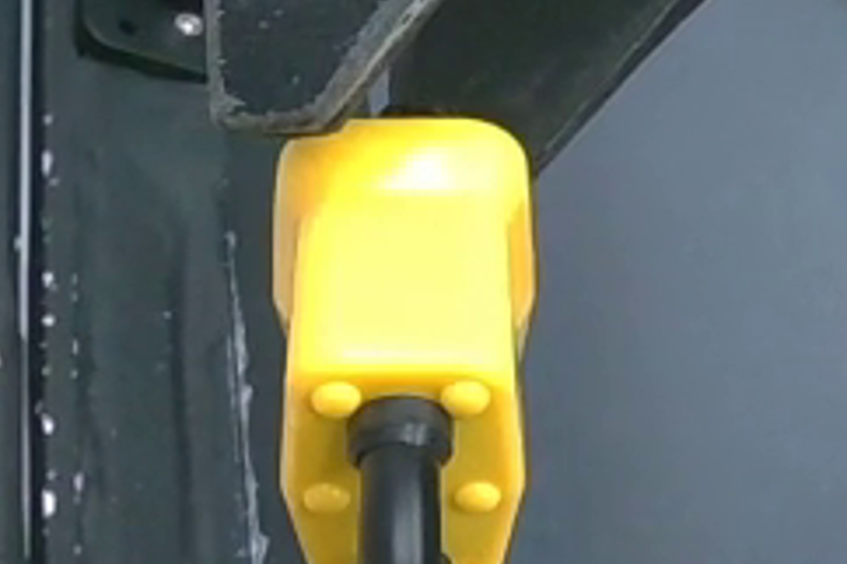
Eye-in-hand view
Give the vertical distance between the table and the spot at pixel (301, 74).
The spot at pixel (301, 74) is 10.0 in above the table.
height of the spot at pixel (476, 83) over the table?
Measured up from the table, the spot at pixel (476, 83) is at 9.1 in.
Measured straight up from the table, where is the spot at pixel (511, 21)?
The spot at pixel (511, 21) is 9.3 in above the table.
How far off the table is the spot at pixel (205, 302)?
Relative to the table, the height of the spot at pixel (205, 302) is 0.0 in.
